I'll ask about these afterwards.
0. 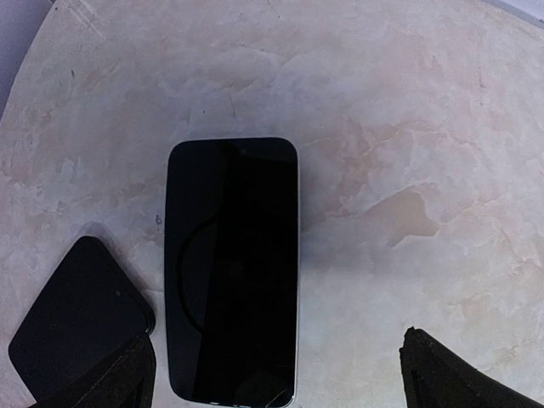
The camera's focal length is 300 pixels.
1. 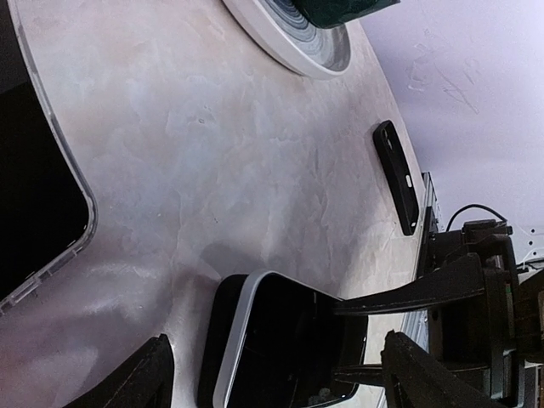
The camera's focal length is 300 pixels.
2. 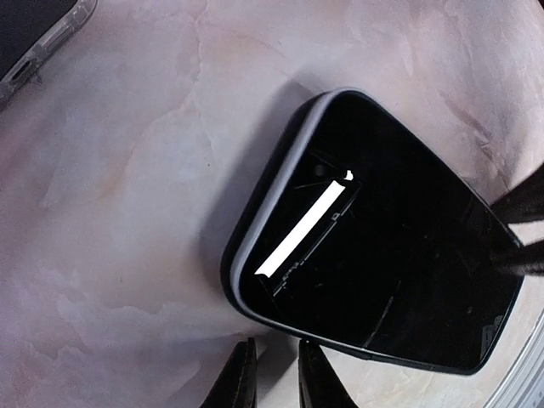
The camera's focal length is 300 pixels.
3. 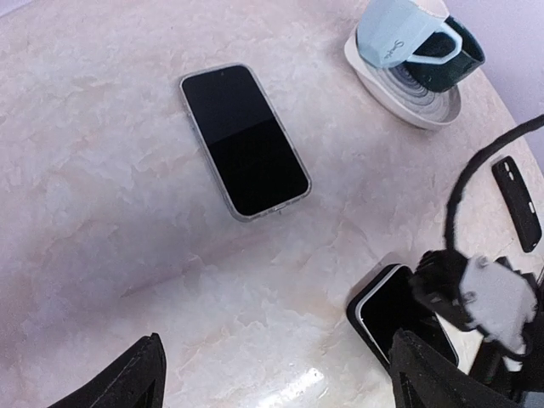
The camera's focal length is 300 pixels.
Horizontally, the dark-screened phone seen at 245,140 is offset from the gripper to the left.
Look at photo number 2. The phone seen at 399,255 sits 0.056 m from the gripper's fingertips.
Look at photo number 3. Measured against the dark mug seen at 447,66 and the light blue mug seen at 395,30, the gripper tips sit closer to the light blue mug.
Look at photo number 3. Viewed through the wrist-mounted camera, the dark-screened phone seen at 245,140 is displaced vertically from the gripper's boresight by 0.024 m up.
